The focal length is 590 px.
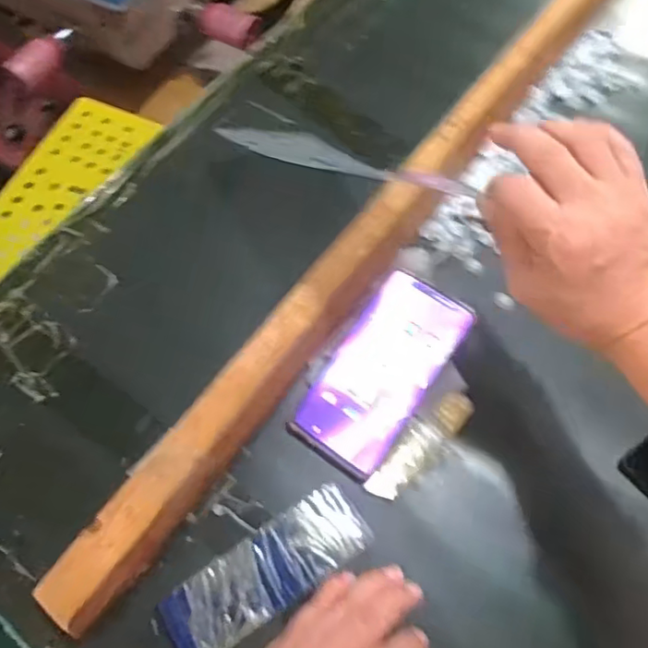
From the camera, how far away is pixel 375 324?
1.572 feet

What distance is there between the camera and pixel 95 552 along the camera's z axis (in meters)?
0.39

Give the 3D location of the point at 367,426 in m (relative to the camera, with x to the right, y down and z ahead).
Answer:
(0.032, 0.075, 0.452)

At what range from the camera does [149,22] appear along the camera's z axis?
2.036ft

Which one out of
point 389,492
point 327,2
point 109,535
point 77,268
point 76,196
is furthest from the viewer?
point 327,2

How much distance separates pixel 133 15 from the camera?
0.59 metres

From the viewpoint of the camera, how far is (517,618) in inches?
16.94

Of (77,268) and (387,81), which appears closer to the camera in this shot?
(77,268)

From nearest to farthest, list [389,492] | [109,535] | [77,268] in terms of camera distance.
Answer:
[109,535] < [389,492] < [77,268]

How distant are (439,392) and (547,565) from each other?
0.14m

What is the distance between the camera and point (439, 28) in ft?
2.04

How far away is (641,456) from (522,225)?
14.7 centimetres

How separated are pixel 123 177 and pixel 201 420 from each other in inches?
10.55

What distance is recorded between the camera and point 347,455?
446 millimetres

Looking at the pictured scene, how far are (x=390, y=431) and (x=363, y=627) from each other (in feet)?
0.42

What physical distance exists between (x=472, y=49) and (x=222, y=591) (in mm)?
564

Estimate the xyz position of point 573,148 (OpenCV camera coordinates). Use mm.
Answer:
(133, -95, 313)

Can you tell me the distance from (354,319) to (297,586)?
0.652 feet

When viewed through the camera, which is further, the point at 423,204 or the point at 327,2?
the point at 327,2

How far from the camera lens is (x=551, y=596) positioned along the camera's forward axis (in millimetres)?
431

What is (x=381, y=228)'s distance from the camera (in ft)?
1.58

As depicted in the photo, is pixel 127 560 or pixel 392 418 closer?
pixel 127 560

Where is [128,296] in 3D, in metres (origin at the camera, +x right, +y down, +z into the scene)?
(-0.171, -0.025, 0.504)
